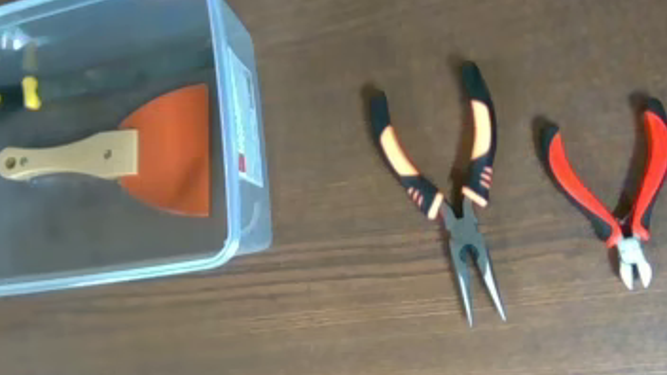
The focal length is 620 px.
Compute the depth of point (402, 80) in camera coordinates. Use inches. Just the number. 16.9
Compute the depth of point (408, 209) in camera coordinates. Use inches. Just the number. 16.4
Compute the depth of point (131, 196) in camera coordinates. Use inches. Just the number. 18.3
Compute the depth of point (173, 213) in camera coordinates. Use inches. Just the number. 17.9
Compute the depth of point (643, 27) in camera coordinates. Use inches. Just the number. 15.7
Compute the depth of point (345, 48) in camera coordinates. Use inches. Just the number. 17.3
